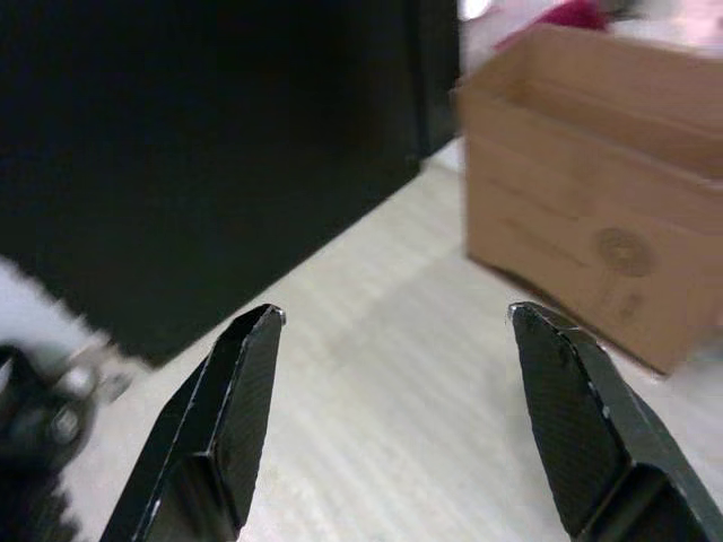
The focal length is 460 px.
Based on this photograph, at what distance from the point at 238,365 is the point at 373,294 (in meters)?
0.811

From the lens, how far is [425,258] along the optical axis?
921 millimetres

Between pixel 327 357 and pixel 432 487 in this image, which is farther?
pixel 327 357

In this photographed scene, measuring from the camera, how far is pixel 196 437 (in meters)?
0.070

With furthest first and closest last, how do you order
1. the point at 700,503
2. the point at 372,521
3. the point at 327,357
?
the point at 327,357 > the point at 372,521 > the point at 700,503

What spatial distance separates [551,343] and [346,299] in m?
0.810

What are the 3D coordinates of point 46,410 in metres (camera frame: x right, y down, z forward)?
(-0.579, 0.259, 0.821)

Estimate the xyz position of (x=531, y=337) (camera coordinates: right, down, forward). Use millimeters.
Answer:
(36, 15, 100)

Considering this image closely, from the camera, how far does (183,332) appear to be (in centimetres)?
87.8

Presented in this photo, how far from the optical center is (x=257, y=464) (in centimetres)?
8.8

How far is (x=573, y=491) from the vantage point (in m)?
0.080

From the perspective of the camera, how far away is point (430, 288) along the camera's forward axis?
34.54 inches

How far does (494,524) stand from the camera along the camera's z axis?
1.971 feet

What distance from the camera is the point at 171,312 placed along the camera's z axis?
0.833m

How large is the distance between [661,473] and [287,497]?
0.702m

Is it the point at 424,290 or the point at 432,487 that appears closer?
the point at 432,487

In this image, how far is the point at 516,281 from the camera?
0.850m

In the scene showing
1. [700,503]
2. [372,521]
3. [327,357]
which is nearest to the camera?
[700,503]

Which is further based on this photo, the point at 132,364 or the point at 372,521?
the point at 132,364

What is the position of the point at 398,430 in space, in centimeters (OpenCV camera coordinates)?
(5.0, 25.3, 70.9)

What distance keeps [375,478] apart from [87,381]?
1.993ft

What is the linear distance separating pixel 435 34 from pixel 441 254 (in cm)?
43.1

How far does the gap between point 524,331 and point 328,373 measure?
0.725 m
